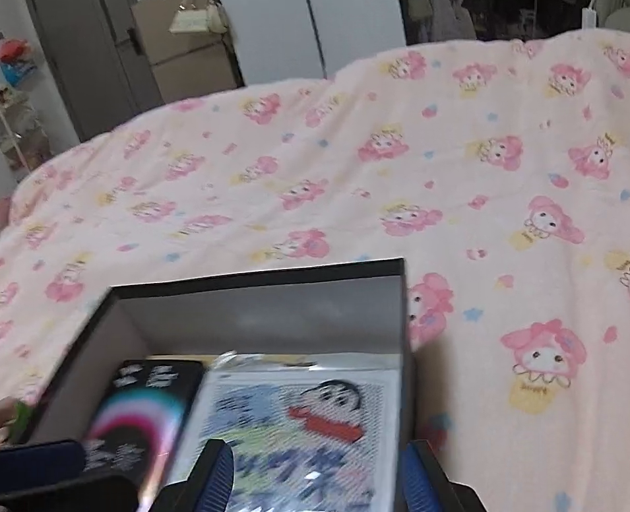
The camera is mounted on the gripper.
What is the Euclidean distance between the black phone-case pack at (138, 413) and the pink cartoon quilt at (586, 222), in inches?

Best guess: 19.8 inches.

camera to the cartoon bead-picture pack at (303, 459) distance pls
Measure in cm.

Close to 25.3 centimetres.

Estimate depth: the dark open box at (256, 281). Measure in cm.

Close to 34.0 centimetres.

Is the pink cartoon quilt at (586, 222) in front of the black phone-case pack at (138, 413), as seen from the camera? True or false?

False.

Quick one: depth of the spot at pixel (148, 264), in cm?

I'd say 53.4 centimetres.

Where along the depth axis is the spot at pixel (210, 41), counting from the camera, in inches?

68.8 inches, roughly.

